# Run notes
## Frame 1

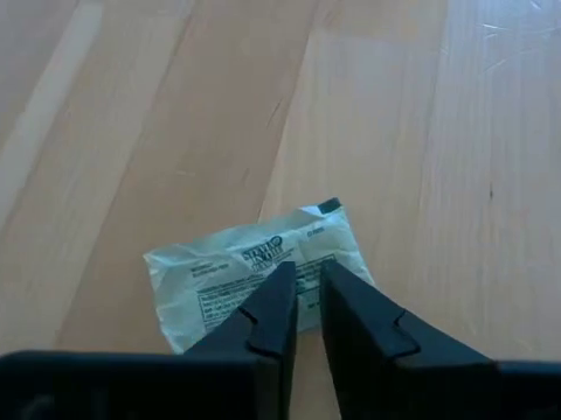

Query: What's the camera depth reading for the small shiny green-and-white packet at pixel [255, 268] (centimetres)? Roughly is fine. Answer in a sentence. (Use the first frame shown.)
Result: That's 10 centimetres.
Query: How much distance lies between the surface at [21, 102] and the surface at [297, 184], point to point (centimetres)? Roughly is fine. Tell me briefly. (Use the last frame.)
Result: roughly 10 centimetres
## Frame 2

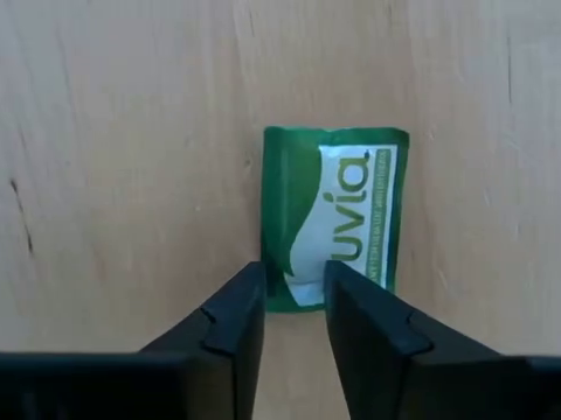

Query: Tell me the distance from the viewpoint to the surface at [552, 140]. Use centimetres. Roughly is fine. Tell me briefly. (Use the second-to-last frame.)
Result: Depth: 12 centimetres.
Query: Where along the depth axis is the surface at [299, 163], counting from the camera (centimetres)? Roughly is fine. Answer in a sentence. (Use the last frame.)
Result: I'd say 8 centimetres.
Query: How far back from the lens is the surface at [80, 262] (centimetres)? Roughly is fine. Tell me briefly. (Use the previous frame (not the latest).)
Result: 11 centimetres, roughly.
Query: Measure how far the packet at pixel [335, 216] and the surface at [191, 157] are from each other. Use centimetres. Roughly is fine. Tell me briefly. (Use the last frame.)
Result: About 4 centimetres, straight-line.
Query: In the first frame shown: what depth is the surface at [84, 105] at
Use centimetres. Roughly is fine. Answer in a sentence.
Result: I'd estimate 13 centimetres.
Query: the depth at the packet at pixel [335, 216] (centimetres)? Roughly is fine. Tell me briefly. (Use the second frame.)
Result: Looks like 9 centimetres.
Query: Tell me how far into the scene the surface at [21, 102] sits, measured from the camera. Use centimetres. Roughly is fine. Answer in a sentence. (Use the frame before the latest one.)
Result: The depth is 13 centimetres.
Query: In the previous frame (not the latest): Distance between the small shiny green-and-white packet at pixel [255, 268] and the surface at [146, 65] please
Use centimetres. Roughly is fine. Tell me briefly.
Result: Estimated: 8 centimetres.
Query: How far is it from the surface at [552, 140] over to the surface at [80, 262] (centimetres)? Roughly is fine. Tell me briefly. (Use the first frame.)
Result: Somewhere around 15 centimetres.
